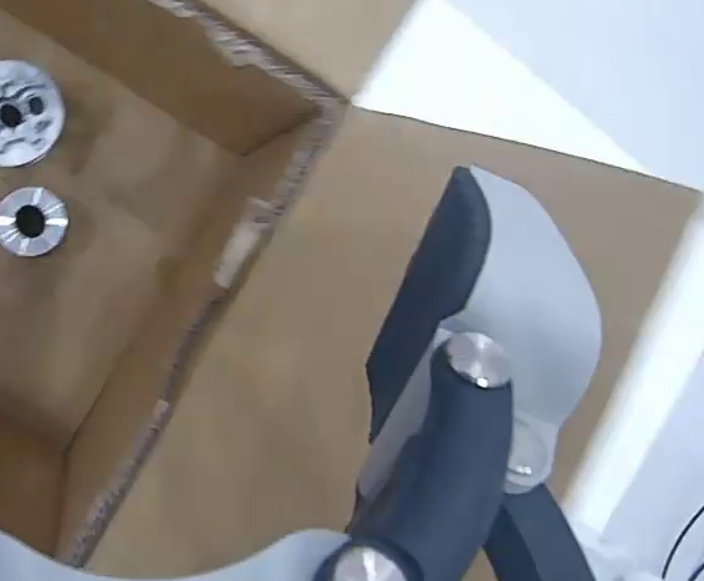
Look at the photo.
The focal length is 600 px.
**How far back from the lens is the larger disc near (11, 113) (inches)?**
11.7 in

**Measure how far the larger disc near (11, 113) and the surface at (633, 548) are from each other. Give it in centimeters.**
134.8 cm

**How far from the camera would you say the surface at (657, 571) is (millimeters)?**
1359 mm

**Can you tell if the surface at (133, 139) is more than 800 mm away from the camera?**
No

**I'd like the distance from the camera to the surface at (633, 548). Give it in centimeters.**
133.1 cm

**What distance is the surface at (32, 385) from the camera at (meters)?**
0.350 m

